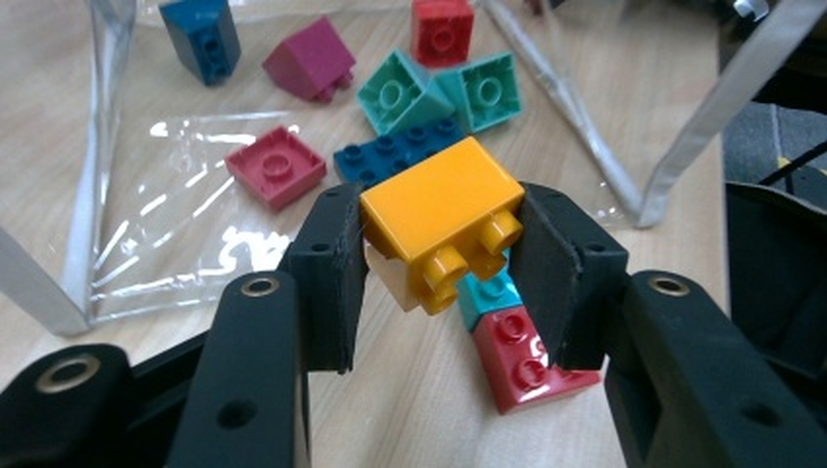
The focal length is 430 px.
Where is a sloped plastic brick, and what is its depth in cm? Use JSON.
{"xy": [478, 82], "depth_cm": 21.0}
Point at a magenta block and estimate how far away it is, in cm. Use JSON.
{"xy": [309, 63], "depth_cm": 21.3}
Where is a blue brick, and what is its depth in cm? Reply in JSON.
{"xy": [371, 160], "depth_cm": 19.6}
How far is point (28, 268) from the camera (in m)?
0.121
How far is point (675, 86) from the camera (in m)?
0.266
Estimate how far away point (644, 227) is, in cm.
19.7
